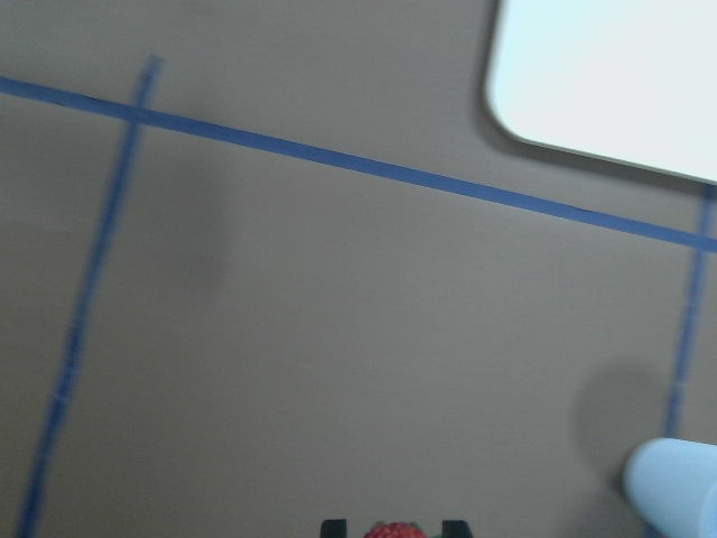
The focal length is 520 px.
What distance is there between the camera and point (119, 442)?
31.8 cm

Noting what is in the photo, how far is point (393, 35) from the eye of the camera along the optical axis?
356 millimetres

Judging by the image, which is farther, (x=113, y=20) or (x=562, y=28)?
(x=562, y=28)

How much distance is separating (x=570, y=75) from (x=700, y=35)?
0.113m

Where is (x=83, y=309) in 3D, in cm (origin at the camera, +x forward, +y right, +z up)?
(31.9, -16.9, -2.3)

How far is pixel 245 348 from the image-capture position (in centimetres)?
33.2

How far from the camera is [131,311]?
323mm

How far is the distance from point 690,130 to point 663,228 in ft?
0.249

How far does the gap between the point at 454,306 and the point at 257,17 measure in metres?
0.232

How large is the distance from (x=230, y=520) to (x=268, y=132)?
248 millimetres

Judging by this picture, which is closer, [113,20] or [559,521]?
[113,20]

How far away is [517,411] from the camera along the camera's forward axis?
353 millimetres

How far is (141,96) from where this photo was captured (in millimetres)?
330

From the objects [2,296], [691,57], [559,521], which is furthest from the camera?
[691,57]

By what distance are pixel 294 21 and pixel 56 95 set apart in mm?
158

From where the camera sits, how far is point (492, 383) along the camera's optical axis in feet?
1.155

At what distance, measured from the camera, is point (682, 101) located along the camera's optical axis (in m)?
0.381

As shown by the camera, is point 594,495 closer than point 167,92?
No

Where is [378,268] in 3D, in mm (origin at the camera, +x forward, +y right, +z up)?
(346, 13, 2)

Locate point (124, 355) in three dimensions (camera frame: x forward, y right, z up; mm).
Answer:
(321, -144, -52)

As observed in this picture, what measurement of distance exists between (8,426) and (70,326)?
0.224ft

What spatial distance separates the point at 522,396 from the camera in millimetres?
354

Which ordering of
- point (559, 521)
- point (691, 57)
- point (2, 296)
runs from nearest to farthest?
point (2, 296) → point (559, 521) → point (691, 57)
